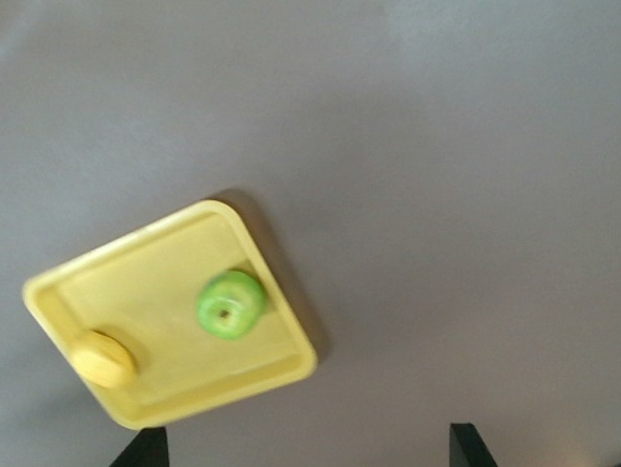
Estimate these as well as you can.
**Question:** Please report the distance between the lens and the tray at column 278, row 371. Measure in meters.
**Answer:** Close to 0.647 m.

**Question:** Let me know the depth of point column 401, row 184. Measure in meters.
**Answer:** Somewhere near 0.545 m.

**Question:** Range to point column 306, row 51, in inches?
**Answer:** Estimated at 20.2 in.

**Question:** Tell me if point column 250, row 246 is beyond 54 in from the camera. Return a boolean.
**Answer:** False

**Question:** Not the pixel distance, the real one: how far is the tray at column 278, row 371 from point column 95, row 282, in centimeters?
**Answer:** 27.6 cm or so.

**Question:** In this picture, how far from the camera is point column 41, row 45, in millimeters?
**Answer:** Close to 560 mm.

